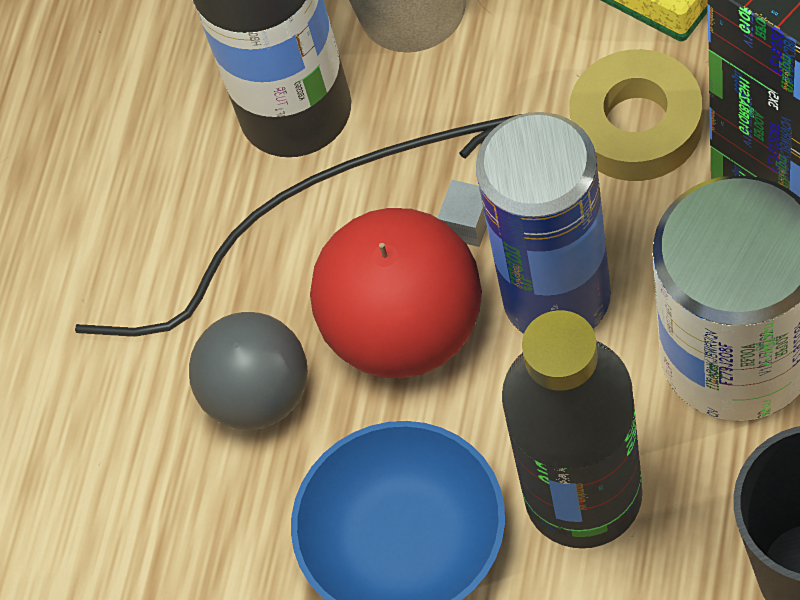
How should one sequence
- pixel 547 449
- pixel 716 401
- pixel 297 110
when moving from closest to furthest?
pixel 547 449
pixel 716 401
pixel 297 110

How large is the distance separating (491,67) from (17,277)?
0.268 metres

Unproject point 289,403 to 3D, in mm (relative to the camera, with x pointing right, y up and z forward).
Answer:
(-52, -49, 1041)

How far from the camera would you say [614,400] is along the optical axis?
3.012ft

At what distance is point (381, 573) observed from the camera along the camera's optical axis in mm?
1024

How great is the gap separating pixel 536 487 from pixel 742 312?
0.391ft

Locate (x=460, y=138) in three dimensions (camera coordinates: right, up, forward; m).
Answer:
(0.031, 0.083, 1.131)

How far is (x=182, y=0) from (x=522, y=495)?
1.136 feet

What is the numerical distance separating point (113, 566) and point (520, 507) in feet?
0.641

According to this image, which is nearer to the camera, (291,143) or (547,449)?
(547,449)

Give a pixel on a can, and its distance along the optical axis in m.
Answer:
(544,218), 0.957 m

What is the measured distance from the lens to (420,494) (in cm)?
104.0

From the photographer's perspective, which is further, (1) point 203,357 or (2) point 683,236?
(1) point 203,357

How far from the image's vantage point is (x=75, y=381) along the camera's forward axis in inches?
43.17

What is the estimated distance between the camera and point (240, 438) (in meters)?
1.070

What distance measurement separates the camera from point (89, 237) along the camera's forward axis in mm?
1134

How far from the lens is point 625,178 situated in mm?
1105

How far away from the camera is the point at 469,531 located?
40.37 inches
